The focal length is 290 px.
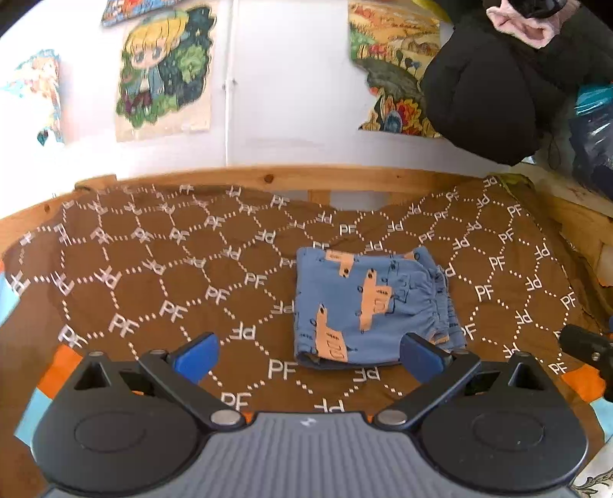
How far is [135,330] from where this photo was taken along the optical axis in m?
0.291

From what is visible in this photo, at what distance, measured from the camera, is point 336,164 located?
59.9 centimetres

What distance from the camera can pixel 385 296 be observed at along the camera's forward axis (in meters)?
0.367

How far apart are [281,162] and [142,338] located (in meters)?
0.493

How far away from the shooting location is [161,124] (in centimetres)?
55.9

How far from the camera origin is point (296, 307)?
1.106ft

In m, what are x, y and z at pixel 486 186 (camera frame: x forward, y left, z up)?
(0.514, -0.387, 0.171)

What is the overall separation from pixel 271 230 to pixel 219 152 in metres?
0.254

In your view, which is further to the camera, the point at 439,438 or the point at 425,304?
the point at 425,304

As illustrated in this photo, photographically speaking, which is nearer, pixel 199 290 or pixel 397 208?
pixel 199 290

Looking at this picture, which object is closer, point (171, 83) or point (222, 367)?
point (222, 367)

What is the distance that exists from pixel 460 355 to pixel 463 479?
5.9cm

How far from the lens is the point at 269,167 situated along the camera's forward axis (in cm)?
57.7

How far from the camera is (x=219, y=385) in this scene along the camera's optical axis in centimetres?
27.9

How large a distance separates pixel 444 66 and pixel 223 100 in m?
0.481

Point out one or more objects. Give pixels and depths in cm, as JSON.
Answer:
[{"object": "blue pants", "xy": [368, 307], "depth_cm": 35.6}, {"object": "brown patterned blanket", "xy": [153, 276], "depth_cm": 35.5}, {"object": "wooden bed rail", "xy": [307, 178], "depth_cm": 59.3}]

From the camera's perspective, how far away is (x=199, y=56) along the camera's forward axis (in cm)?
50.8

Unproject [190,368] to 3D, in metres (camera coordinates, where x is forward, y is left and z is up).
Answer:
(0.104, 0.049, -0.042)
